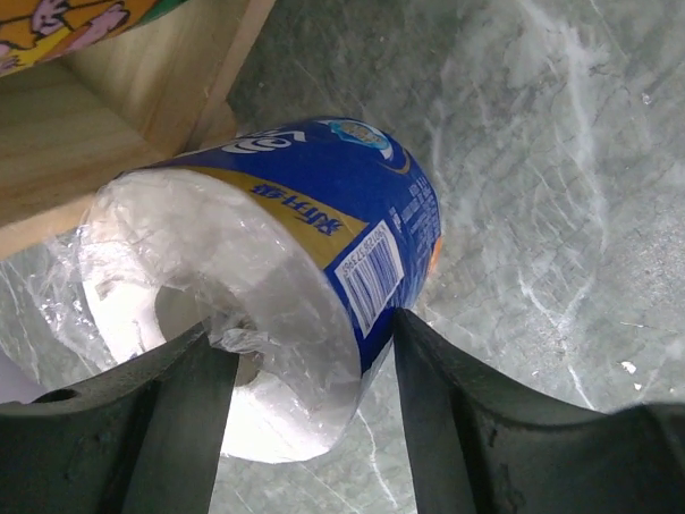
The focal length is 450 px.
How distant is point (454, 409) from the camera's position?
0.260 feet

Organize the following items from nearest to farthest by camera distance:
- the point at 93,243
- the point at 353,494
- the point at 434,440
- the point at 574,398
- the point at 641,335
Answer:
the point at 434,440 → the point at 93,243 → the point at 641,335 → the point at 574,398 → the point at 353,494

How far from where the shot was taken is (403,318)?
5.26 inches

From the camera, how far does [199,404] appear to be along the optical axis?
0.105m

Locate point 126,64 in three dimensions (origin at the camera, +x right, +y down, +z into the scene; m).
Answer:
(-0.072, -0.064, 0.146)

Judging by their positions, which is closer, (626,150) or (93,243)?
(93,243)

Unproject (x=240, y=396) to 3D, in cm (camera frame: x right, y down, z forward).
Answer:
(-3.1, 4.3, 13.4)

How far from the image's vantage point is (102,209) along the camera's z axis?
0.388 ft

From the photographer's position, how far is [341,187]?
0.134 metres

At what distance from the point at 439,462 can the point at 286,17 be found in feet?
0.591

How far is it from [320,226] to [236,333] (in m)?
0.036

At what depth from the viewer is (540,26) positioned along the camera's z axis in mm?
159

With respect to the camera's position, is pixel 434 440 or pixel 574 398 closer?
pixel 434 440

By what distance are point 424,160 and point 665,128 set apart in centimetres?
8.6

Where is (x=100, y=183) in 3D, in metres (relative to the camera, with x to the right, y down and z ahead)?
(-0.074, -0.022, 0.133)

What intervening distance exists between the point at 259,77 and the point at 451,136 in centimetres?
9.2

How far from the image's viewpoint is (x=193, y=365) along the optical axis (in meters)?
0.103

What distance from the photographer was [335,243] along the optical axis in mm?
119

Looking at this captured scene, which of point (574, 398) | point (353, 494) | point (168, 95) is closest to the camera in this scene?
point (168, 95)

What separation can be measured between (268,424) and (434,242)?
3.93 inches

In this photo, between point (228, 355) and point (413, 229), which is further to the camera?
point (413, 229)

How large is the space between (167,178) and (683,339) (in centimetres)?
20.8

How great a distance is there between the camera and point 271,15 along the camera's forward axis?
0.191 metres
